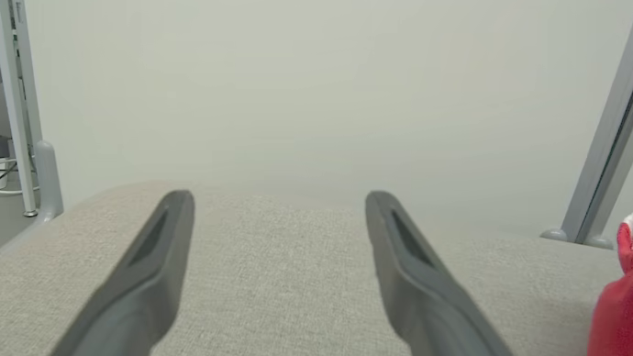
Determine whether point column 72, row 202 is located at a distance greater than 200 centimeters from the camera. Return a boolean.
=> false
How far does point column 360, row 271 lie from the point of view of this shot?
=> around 37.5 centimeters
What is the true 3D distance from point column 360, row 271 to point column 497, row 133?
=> around 44.2 centimeters
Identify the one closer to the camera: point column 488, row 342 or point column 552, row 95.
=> point column 488, row 342
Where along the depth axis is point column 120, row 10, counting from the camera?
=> around 75.0 centimeters
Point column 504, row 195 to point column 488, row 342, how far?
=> around 73.6 centimeters
